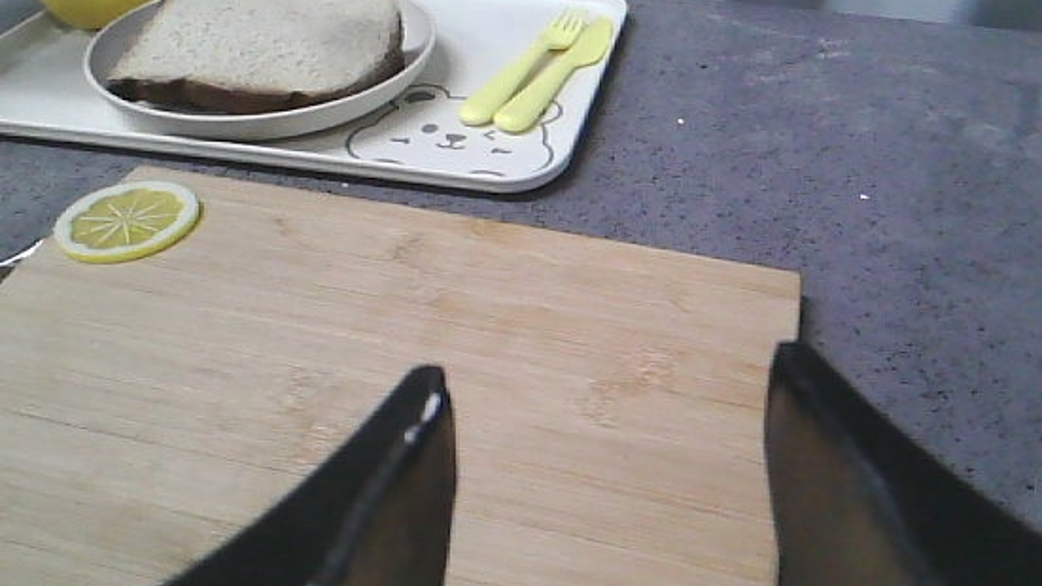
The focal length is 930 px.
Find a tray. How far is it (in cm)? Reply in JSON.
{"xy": [413, 138], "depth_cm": 51.7}
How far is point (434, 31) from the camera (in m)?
0.575
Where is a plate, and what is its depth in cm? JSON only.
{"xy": [267, 125], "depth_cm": 48.7}
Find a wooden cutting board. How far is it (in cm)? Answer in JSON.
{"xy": [182, 380], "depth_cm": 34.6}
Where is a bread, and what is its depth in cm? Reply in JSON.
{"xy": [246, 38], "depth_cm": 51.2}
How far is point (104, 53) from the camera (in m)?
0.542
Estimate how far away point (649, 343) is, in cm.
36.8
